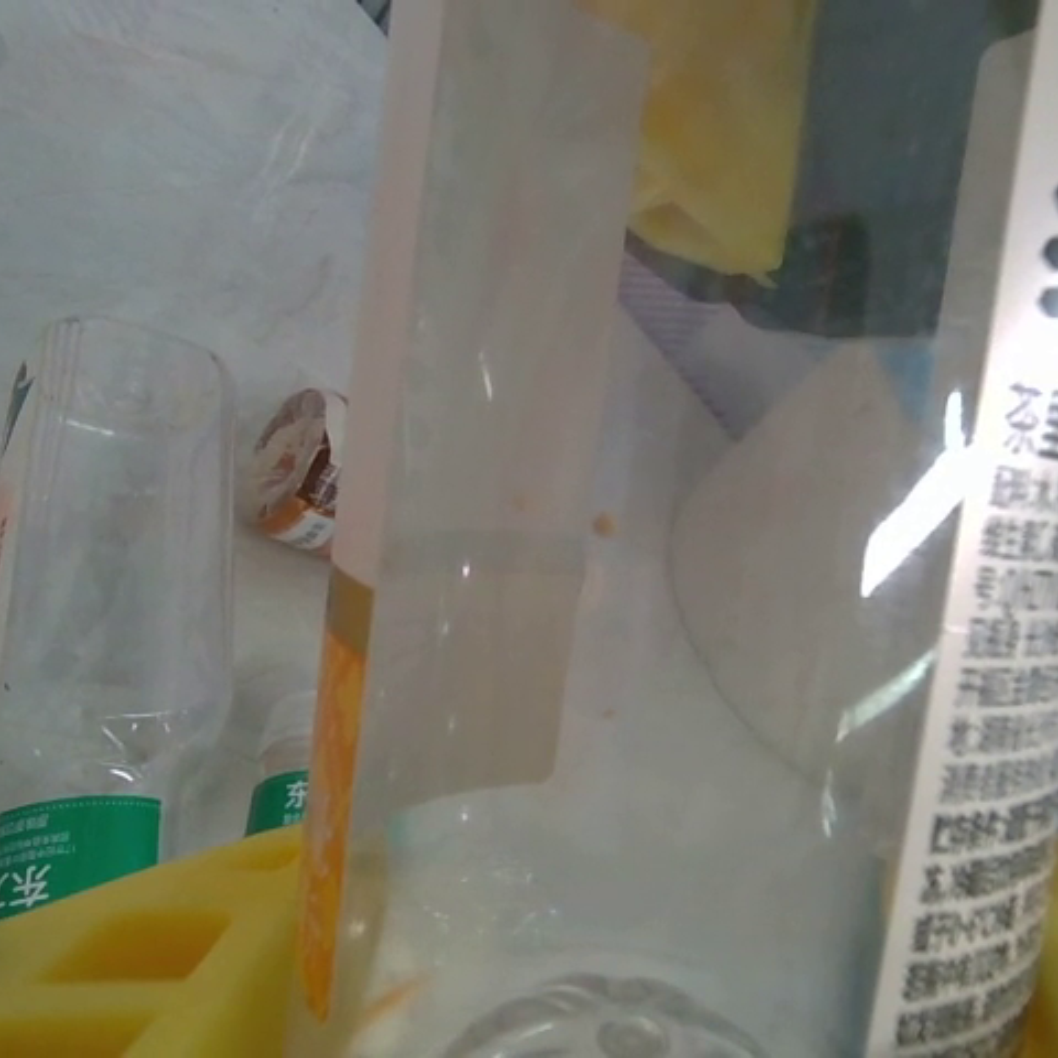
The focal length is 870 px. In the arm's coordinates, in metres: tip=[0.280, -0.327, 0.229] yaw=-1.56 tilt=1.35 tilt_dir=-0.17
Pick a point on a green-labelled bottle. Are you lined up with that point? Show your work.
Green-labelled bottle: pixel (84, 664)
Spot straight below the gripper: below the image
Offset right in the image: about -0.054 m
Offset up in the image: about 0.093 m
Image right, in the arm's axes = (cos(yaw), sin(yaw)) = (cos(-1.56), sin(-1.56)) = (0.011, -1.000)
Image up, in the arm's axes = (-sin(yaw), cos(yaw)) = (1.000, 0.011)
Move = offset right * image right + offset up * image up = -0.054 * (0.011, -1.000) + 0.093 * (1.000, 0.011) = (0.092, 0.055) m
New position = tip + move = (0.280, -0.327) + (0.092, 0.055) = (0.372, -0.272) m
Length of the move = sqrt(0.092^2 + 0.055^2) = 0.107 m
Lined up (within 0.02 m)? 0.107 >= 0.02, so no
